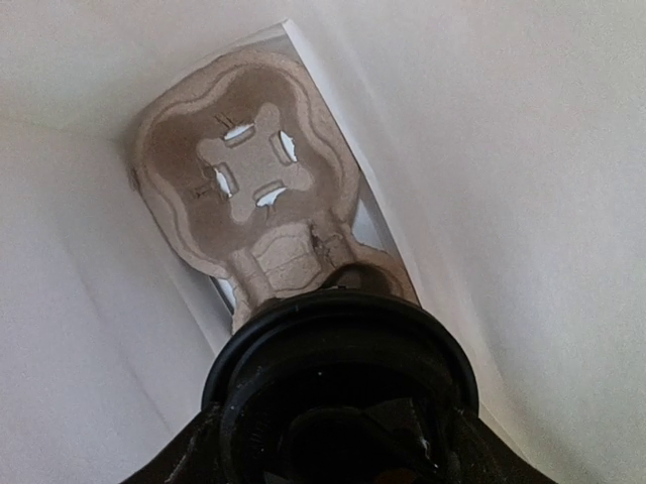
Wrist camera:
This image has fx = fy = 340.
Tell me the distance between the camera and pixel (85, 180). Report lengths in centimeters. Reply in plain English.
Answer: Somewhere near 17.1 centimeters.
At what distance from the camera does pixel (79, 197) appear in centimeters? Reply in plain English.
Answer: It's about 16.8 centimeters away.
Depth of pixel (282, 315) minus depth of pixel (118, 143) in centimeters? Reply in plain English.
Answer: Something like -8.5 centimeters.
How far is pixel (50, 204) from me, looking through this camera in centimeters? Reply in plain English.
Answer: The depth is 15.8 centimeters.
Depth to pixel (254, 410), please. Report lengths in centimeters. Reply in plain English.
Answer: 8.2 centimeters.
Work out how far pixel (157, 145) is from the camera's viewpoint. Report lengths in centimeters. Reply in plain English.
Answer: Estimated at 19.6 centimeters.
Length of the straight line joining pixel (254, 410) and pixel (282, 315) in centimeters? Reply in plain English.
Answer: 2.9 centimeters
